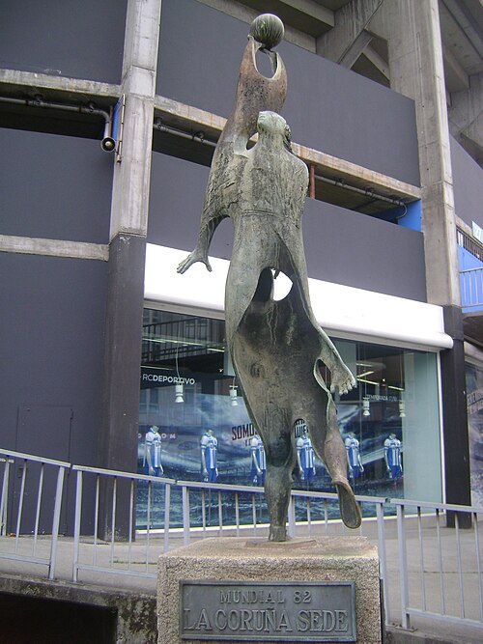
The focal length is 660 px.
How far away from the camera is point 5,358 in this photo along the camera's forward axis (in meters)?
10.8

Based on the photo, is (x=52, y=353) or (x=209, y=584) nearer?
(x=209, y=584)

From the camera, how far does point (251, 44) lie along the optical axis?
457 centimetres

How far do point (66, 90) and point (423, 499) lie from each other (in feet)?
37.7

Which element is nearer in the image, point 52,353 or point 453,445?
point 52,353

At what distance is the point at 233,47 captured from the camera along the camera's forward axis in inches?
539

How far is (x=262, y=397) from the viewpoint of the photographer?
4.29 meters

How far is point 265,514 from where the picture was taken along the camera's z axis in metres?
12.4

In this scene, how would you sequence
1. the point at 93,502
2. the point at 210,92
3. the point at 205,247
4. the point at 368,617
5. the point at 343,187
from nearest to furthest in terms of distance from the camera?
the point at 368,617
the point at 205,247
the point at 93,502
the point at 210,92
the point at 343,187

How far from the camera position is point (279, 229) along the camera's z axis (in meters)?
4.23

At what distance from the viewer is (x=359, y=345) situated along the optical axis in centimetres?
1451

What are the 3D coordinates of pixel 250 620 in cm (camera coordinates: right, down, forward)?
(5, 158, 348)

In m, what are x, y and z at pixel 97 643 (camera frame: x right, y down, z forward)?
(-1.43, 3.18, 6.50)

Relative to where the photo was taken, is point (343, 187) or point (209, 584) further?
point (343, 187)

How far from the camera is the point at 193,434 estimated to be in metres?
12.3

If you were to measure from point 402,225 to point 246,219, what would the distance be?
13.3 metres

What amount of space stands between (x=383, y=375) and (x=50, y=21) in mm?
10106

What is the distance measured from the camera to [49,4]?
41.0 ft

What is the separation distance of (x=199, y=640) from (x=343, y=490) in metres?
1.14

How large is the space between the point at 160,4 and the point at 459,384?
1039 cm

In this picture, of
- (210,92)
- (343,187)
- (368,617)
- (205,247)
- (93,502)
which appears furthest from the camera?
(343,187)

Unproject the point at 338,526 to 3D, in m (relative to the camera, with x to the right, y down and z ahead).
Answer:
(1.96, 4.14, 13.30)

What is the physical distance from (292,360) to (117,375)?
22.5 ft
